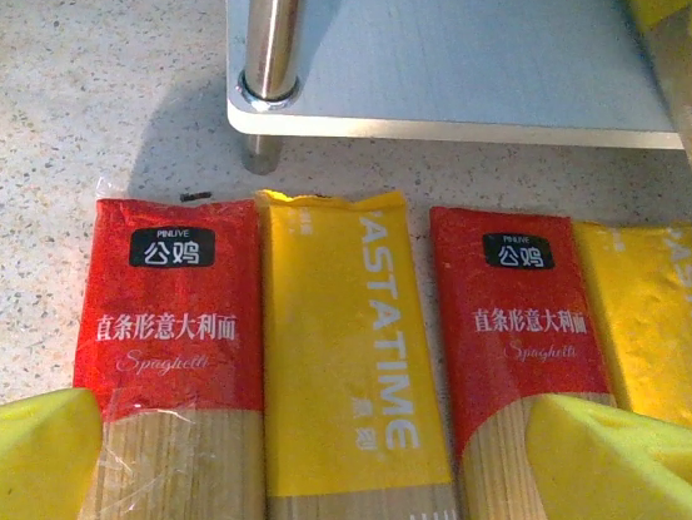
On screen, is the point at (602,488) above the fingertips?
No.
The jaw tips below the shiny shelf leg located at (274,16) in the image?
Yes.
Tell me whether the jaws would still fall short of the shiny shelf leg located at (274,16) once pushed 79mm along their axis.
Yes.
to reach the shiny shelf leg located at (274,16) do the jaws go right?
No.
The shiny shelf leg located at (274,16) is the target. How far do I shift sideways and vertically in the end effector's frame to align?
16mm to the left and 64mm up.
